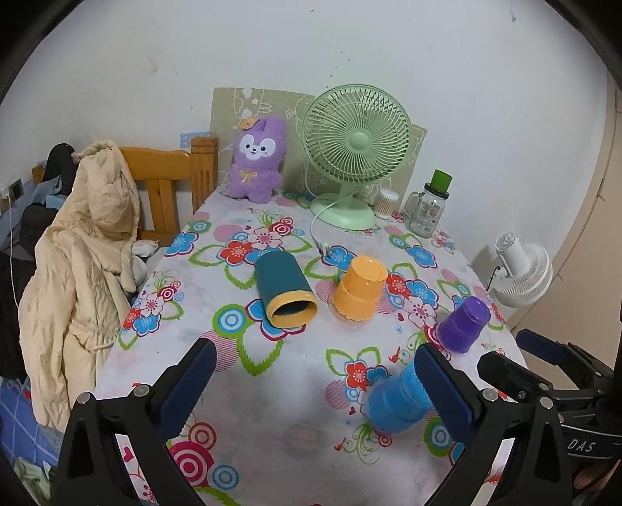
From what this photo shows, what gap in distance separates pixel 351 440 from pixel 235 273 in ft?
0.963

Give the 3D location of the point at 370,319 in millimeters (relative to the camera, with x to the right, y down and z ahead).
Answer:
(87, 72, 351)

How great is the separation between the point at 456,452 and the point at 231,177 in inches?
27.29

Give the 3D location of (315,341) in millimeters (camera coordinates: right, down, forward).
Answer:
(3, 92, 305)

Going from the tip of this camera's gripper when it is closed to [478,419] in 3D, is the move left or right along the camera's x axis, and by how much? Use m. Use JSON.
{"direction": "right", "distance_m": 0.056}

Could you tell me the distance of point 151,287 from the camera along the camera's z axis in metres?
0.307

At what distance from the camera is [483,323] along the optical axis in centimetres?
27.6

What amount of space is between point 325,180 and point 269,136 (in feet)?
0.691

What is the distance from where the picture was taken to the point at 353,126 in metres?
0.371

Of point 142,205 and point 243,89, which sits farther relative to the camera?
point 142,205

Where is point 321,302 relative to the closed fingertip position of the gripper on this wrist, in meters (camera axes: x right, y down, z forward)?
(0.012, 0.011, 0.229)

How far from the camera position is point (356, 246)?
501 millimetres

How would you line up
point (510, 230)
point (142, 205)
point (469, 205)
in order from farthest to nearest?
1. point (510, 230)
2. point (469, 205)
3. point (142, 205)

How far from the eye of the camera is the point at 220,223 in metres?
0.472

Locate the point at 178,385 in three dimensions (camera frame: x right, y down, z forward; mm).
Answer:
(-50, 42, 71)

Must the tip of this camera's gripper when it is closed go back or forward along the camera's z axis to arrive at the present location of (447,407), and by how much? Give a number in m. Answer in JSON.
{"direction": "back", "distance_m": 0.060}

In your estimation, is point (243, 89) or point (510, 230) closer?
point (243, 89)

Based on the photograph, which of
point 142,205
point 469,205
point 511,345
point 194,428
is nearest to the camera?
point 194,428

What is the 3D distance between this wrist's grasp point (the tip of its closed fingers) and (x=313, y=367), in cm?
16.6

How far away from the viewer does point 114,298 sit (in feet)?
1.157

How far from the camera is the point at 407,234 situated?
0.600m

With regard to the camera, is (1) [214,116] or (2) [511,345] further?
(1) [214,116]

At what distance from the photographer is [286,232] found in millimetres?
492

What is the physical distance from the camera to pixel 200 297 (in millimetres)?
319

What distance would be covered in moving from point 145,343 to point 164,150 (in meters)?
0.554

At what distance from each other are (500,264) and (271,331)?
0.860 m

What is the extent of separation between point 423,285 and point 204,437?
0.441 m
